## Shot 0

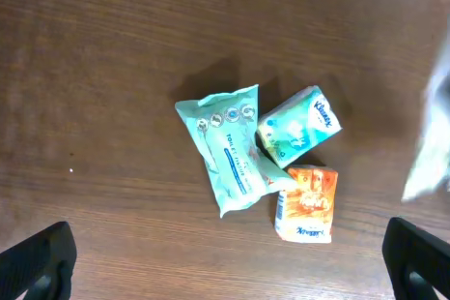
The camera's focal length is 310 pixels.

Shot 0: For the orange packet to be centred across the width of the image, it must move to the left.
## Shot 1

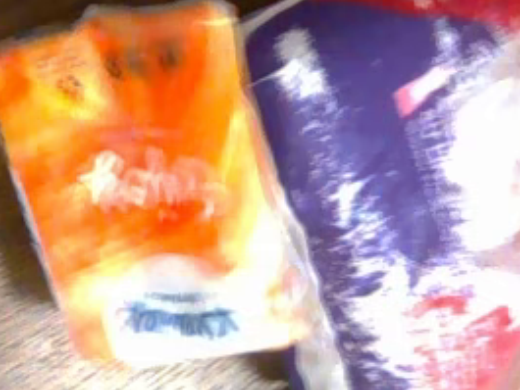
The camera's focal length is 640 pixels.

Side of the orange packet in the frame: left.
